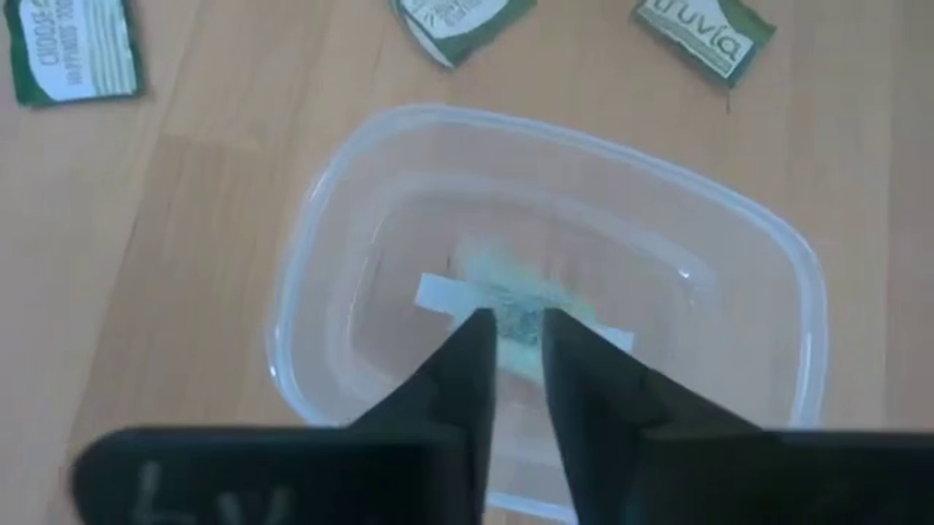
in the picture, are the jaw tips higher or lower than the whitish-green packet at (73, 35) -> lower
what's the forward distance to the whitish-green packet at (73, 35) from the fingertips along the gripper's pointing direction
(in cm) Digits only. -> 8.2
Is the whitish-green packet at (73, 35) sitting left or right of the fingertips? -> left
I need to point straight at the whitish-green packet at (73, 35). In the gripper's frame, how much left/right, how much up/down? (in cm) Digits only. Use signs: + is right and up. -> (-14.6, 7.2)
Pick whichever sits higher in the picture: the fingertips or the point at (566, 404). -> the fingertips
